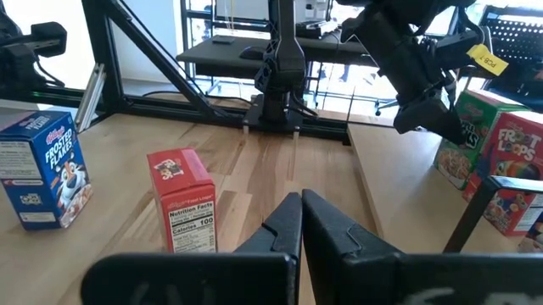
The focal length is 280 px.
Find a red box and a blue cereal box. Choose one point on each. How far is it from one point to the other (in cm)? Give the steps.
Red box: at (183, 186), depth ≈ 21.3 cm
Blue cereal box: at (44, 176), depth ≈ 27.9 cm
Gap in the image plane ≈ 16.6 cm
Depth gap = 27.9 - 21.3 = 6.6 cm
Distance = sqrt(gap in the image plane^2 + depth gap^2) = sqrt(16.6^2 + 6.6^2) = 17.9 cm
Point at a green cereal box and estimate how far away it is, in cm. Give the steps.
Position in the image: (479, 104)
Edges: (439, 170), (497, 96)
Apparent size = sqrt((497 - 439)^2 + (170 - 96)^2) = 94 px
Real size ≈ 12.7 cm
Depth = focal length * real size / apparent size = 280 * 12.7 / 94 = 37.8 cm
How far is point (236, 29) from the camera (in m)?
3.313
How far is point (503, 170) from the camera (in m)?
0.307
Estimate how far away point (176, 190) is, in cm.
21.0
